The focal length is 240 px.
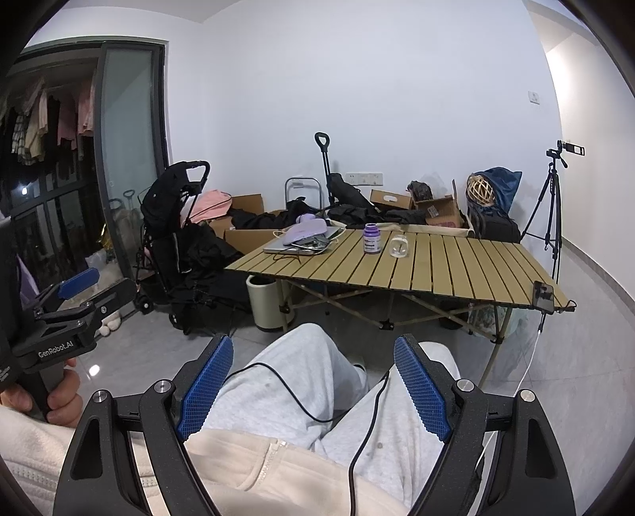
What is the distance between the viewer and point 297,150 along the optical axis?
160.0 cm

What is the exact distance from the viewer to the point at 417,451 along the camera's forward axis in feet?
0.670

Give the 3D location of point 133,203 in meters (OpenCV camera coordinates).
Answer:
(-1.406, -0.495, 1.450)

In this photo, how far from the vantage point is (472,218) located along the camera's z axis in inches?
44.10

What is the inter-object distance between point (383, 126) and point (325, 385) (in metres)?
1.518

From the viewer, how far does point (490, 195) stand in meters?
1.104

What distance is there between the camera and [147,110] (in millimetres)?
1323

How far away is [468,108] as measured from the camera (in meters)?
1.100

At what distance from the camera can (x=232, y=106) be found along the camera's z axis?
5.043ft

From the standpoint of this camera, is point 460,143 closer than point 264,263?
No

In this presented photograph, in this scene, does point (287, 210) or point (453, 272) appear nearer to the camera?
point (453, 272)

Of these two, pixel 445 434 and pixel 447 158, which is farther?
pixel 447 158

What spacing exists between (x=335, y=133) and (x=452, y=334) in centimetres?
141.8

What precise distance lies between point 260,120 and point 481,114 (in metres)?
1.584

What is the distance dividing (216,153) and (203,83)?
0.685 metres

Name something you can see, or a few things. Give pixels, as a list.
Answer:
- dark glass sliding door (127, 159)
- glossy grey floor tiles (93, 370)

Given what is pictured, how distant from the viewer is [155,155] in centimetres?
153.5

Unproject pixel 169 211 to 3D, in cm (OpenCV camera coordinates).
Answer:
(-73.1, -27.9, 104.3)
